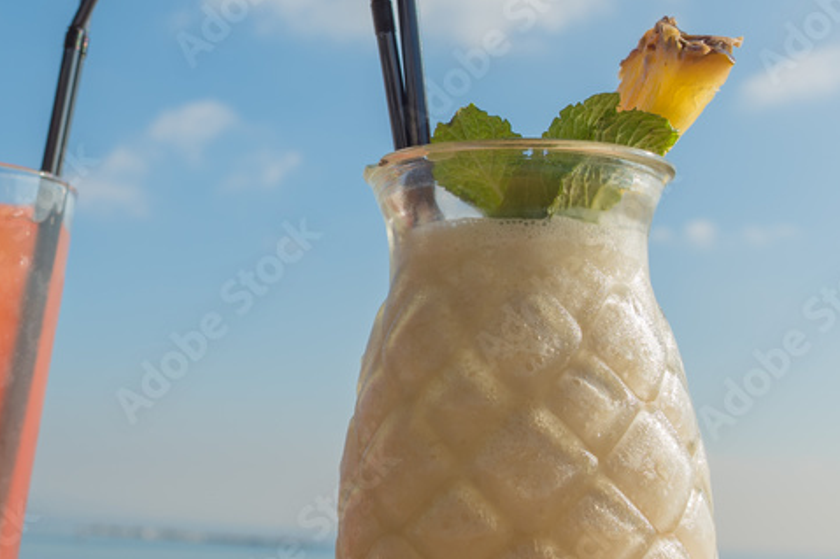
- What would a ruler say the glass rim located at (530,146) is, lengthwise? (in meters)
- 0.057 meters.
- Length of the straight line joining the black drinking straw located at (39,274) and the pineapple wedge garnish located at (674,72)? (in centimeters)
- 17.8 centimeters.
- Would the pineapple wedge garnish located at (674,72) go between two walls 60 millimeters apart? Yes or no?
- Yes.
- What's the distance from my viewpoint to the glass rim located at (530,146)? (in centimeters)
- 28.0 centimeters.
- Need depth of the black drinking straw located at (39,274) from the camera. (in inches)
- 15.4 inches.
